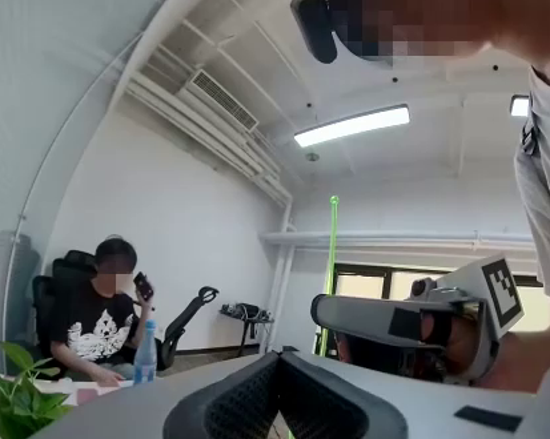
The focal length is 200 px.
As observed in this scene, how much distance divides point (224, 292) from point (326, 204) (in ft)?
7.378

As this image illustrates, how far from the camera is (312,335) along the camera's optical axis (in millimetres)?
2803

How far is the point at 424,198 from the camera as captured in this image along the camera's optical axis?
2581 millimetres

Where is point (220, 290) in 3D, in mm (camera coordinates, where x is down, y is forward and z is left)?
(1047, 2802, 823)

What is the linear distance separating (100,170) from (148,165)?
22.24 inches

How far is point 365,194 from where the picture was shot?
3142 millimetres

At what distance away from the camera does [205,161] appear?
9.392ft

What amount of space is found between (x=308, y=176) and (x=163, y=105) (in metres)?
2.644

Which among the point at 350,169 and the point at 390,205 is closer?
the point at 390,205

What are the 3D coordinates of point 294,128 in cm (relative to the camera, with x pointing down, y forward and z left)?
(-120.7, 258.8, -25.6)

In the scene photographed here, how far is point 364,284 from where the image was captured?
2.949 meters

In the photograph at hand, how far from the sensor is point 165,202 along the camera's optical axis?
234.8cm

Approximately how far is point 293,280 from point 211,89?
3.020 meters

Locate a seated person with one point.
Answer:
(103, 313)

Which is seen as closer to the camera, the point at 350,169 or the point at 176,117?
the point at 176,117

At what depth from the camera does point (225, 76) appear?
230.0 cm

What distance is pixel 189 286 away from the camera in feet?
8.067
